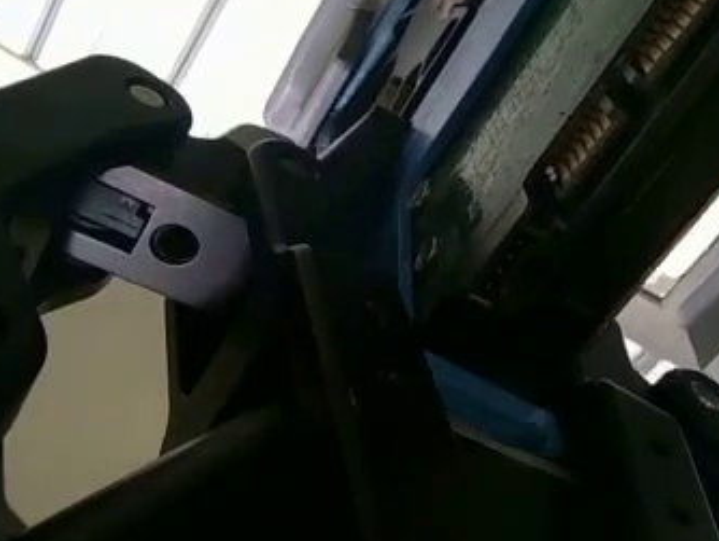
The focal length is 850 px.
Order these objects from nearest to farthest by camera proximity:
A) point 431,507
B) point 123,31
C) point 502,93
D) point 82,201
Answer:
point 431,507 < point 82,201 < point 502,93 < point 123,31

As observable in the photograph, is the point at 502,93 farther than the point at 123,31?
No

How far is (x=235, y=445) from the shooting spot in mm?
76

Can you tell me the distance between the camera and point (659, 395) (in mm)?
112

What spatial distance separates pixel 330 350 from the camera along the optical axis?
0.081 m

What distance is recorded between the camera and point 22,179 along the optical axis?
0.275 feet

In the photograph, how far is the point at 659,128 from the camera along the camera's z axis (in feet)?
0.295

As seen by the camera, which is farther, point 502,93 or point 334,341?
point 502,93

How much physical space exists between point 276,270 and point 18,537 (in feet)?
0.128

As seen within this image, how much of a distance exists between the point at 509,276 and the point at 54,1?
19.6 centimetres

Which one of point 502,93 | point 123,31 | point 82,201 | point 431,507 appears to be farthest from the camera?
point 123,31

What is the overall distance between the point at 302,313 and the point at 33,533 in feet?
0.106

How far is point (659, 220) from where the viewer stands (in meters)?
0.095

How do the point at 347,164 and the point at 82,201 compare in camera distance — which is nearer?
the point at 82,201

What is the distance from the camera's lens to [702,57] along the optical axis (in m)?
0.086

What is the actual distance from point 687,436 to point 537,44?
54 millimetres

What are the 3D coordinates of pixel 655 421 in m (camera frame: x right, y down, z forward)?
(0.033, 0.017, 0.095)

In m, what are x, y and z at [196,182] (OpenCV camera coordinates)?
(-0.020, -0.011, 0.105)

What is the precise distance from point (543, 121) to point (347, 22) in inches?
5.42

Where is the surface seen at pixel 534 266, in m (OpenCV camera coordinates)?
(0.021, -0.001, 0.099)

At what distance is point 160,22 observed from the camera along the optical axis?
0.245 meters

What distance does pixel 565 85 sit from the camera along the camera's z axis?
3.85 inches
